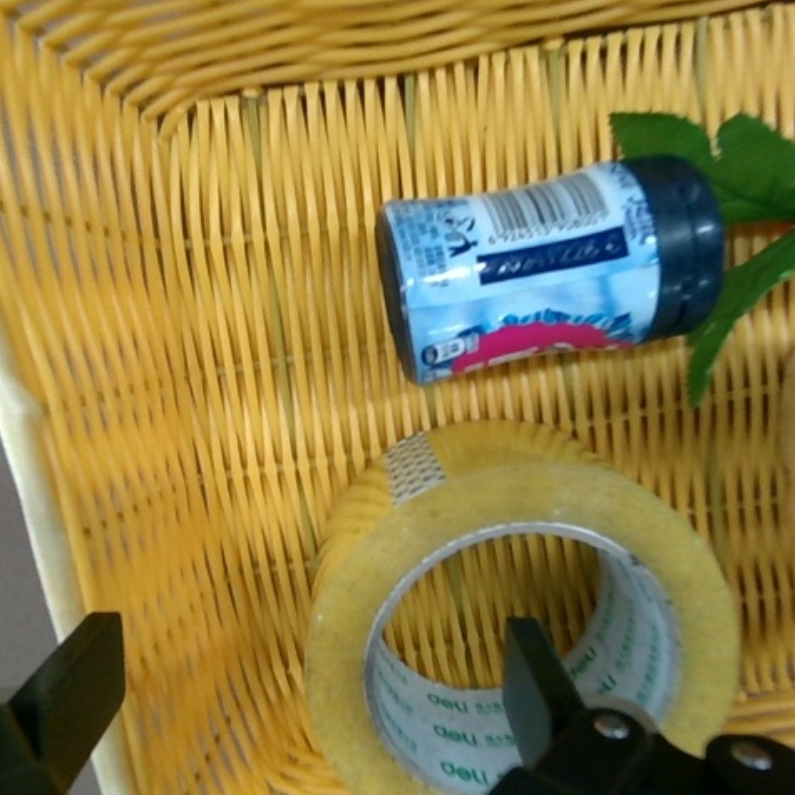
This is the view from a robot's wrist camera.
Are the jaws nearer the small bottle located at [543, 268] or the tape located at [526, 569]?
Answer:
the tape
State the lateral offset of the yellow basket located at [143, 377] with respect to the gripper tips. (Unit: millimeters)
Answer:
left: 51 millimeters
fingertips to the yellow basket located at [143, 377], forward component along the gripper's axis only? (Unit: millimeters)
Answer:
26 millimeters
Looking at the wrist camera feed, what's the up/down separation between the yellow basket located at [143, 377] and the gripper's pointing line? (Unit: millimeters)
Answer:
up: 62 millimeters
